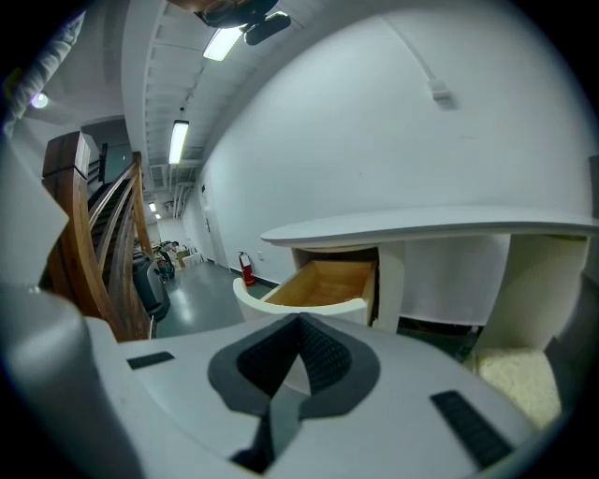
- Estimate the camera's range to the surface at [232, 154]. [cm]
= 151
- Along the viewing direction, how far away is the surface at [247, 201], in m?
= 1.50
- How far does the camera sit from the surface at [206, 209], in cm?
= 265
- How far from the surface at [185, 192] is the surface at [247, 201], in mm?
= 3683
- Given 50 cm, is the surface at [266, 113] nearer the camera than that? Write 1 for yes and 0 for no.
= 0
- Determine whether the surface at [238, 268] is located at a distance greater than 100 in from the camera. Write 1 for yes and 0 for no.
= 0
